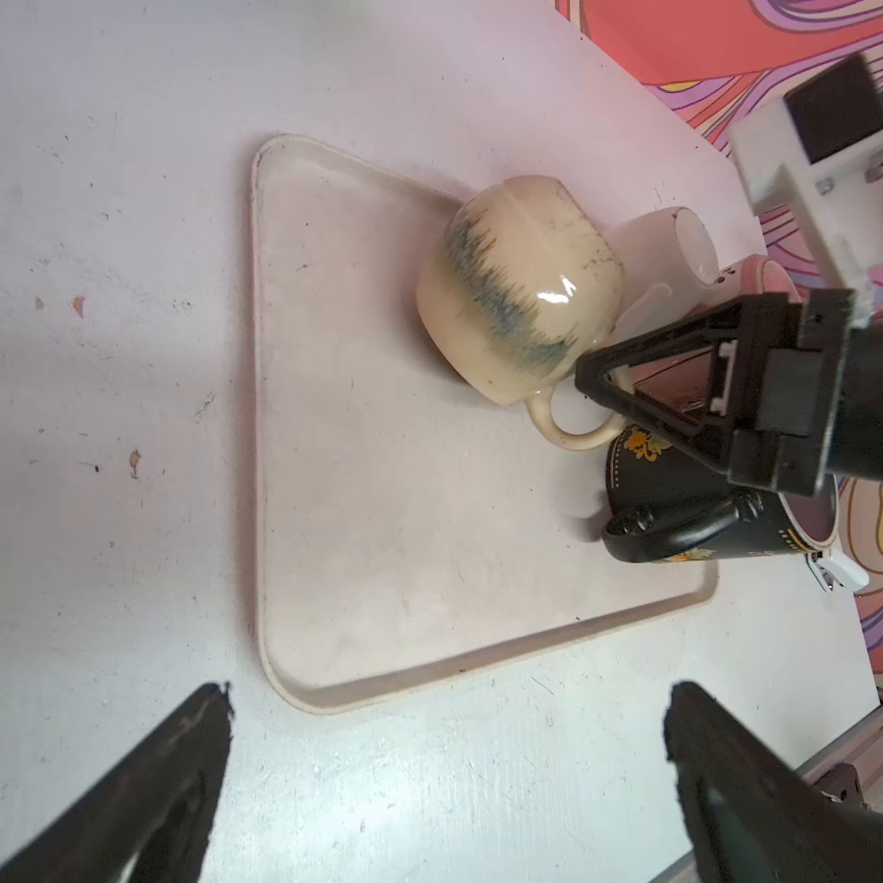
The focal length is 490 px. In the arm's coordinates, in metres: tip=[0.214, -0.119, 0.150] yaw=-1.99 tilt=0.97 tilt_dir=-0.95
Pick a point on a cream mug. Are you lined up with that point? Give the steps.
Cream mug: pixel (519, 280)
Going straight down, the gripper lands at: (236, 663)
Gap right in the image ≈ 0.085 m
Gap up in the image ≈ 0.154 m
Image right, in the arm's axes = (cos(yaw), sin(yaw)) = (cos(-1.99), sin(-1.99)) = (-0.407, -0.913)
Image up, in the arm's axes = (-sin(yaw), cos(yaw)) = (0.913, -0.407)
Move = gap right × image right + gap up × image up = 0.085 × (-0.407, -0.913) + 0.154 × (0.913, -0.407) = (0.106, -0.140) m
Target = tip + move = (0.214, -0.119) + (0.106, -0.140) = (0.320, -0.259) m
Length of the move = √(0.106² + (-0.140)²) = 0.176 m
Lined up (within 0.02 m)? 0.176 ≥ 0.02, so no
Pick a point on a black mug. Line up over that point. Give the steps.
Black mug: pixel (667, 504)
Going straight down, the gripper lands at: (236, 663)
Gap right in the image ≈ 0.253 m
Gap up in the image ≈ 0.080 m
Image right, in the arm's axes = (cos(yaw), sin(yaw)) = (cos(-1.99), sin(-1.99)) = (-0.407, -0.913)
Image up, in the arm's axes = (-sin(yaw), cos(yaw)) = (0.913, -0.407)
Move = gap right × image right + gap up × image up = 0.253 × (-0.407, -0.913) + 0.080 × (0.913, -0.407) = (-0.030, -0.264) m
Target = tip + move = (0.214, -0.119) + (-0.030, -0.264) = (0.184, -0.383) m
Length of the move = √((-0.030)² + (-0.264)²) = 0.266 m
Lined up to begin with (within 0.02 m)? 0.266 ≥ 0.02, so no
